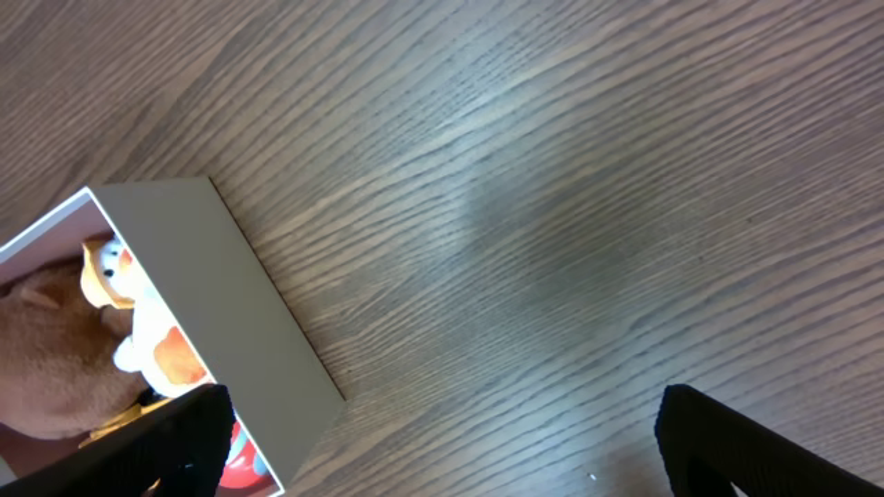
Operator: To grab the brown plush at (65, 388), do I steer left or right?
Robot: left
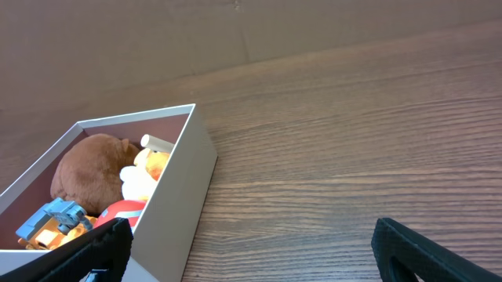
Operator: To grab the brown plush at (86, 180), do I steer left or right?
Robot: left
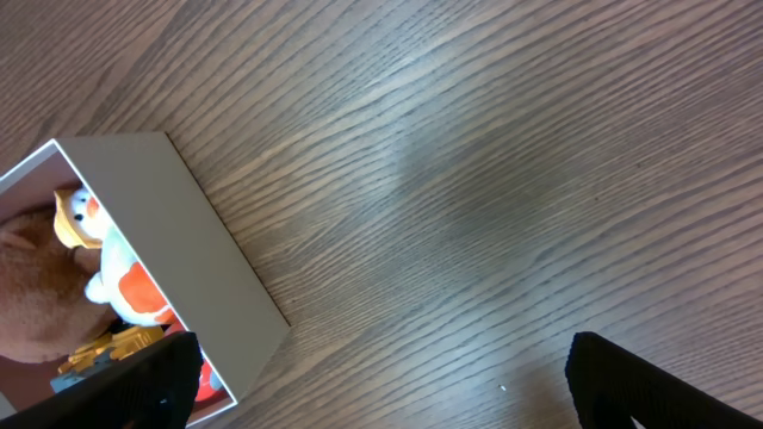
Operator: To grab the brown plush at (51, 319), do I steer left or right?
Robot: left
